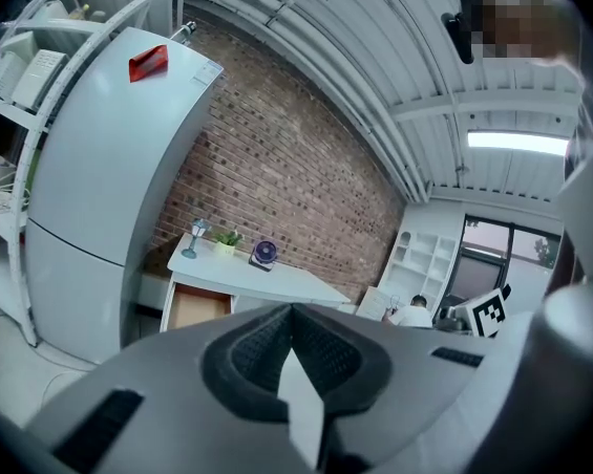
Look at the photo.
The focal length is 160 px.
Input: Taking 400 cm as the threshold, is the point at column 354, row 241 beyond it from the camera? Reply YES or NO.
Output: NO
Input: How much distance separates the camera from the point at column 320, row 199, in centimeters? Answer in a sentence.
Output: Along the camera's viewing axis, the point at column 320, row 199 is 157.0 cm out.
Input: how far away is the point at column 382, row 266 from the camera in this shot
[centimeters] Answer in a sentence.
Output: In this image, the depth of the point at column 382, row 266 is roughly 276.8 cm.
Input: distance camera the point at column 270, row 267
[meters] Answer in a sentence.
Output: Relative to the camera, the point at column 270, row 267 sits at a depth of 1.024 m.
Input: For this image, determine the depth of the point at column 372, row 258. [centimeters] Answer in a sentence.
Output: In camera coordinates, the point at column 372, row 258 has a depth of 244.5 cm.
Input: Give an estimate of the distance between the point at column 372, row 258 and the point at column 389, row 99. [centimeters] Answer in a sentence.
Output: The distance of the point at column 372, row 258 from the point at column 389, row 99 is about 227.2 cm.
